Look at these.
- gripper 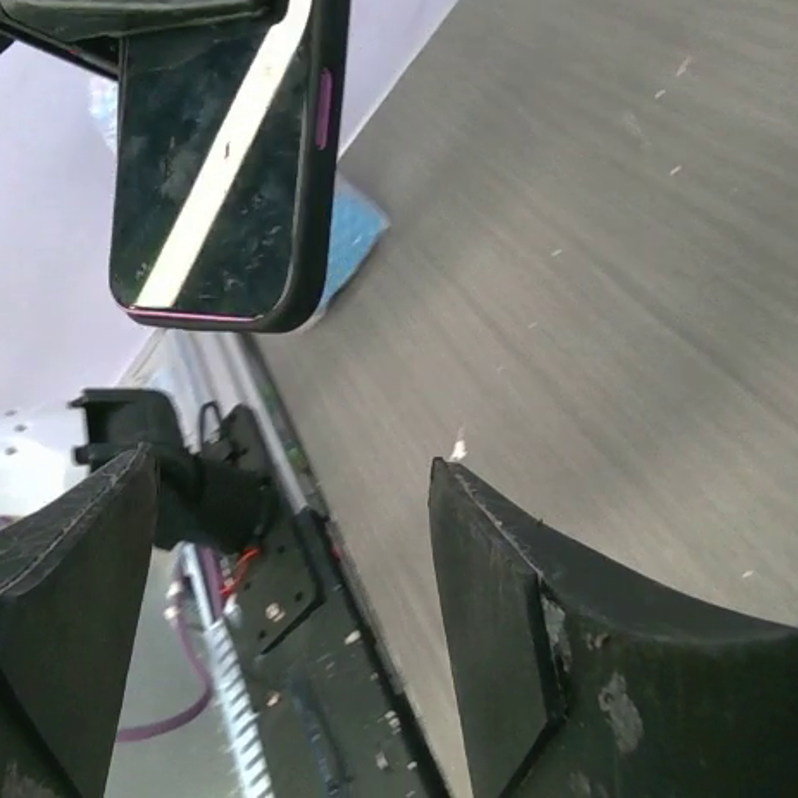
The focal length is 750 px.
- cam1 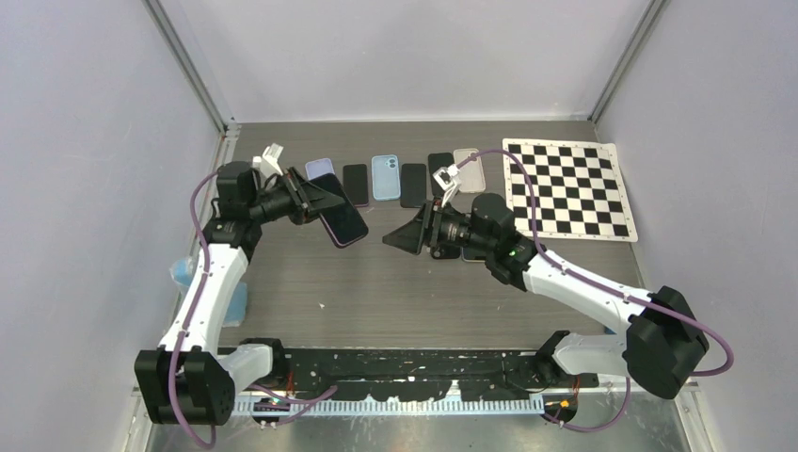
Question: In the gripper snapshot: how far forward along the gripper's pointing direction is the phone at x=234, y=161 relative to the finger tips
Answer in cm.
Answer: about 7.8 centimetres

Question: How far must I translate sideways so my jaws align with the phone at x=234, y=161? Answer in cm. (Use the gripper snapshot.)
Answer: 1.4 centimetres to the left

